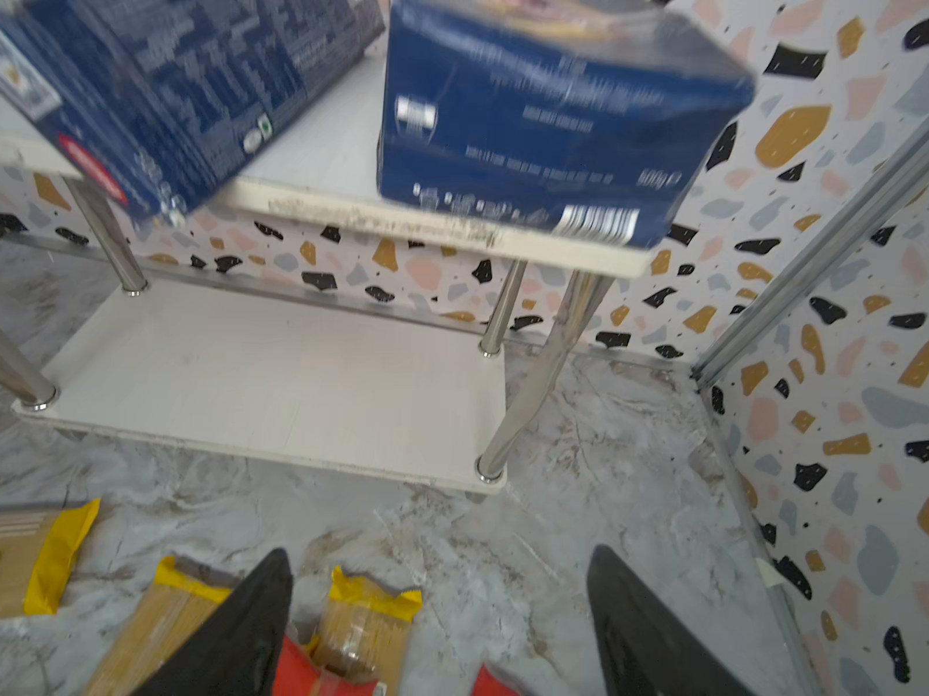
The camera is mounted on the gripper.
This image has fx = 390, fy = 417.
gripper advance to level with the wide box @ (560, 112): 10 centimetres
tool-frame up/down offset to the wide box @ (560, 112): up: 9 centimetres
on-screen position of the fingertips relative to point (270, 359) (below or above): below
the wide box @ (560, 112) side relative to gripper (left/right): right
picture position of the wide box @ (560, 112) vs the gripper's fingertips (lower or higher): higher
